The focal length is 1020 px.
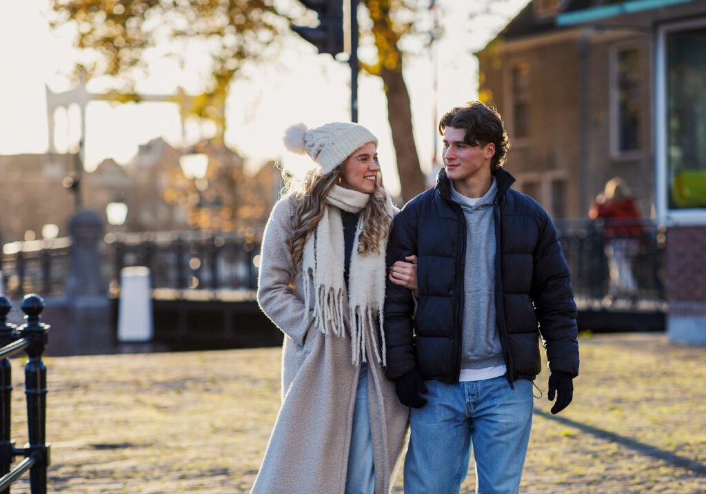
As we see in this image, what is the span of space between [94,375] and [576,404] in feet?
17.0

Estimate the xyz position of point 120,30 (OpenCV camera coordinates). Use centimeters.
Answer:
(-391, -365, 1714)

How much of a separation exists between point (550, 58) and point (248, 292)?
12.5m

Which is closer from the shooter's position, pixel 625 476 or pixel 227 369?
pixel 625 476

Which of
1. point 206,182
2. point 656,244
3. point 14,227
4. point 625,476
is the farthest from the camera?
point 14,227

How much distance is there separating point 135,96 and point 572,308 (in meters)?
15.2

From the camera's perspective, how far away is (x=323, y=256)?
3.85m

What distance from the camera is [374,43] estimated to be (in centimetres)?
1708

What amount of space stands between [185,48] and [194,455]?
12247 millimetres

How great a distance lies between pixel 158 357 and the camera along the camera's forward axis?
12.8 metres

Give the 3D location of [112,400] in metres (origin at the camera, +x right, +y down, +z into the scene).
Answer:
(-2.12, 1.35, 8.93)

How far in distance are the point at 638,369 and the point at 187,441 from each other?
5360 mm

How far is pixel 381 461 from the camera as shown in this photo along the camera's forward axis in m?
3.84

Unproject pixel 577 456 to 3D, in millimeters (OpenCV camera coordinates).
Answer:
(1401, 1309, 6348)

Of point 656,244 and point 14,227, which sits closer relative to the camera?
point 656,244

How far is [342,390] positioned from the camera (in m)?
3.88

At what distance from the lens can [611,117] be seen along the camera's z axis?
2580 centimetres

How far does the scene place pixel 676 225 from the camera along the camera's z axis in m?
12.7

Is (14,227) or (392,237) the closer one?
(392,237)

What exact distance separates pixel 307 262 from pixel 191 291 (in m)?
17.3

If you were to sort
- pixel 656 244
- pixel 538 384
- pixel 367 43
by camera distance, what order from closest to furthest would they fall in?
pixel 538 384 < pixel 656 244 < pixel 367 43

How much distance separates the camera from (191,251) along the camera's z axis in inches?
825

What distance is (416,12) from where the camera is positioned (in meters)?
17.5
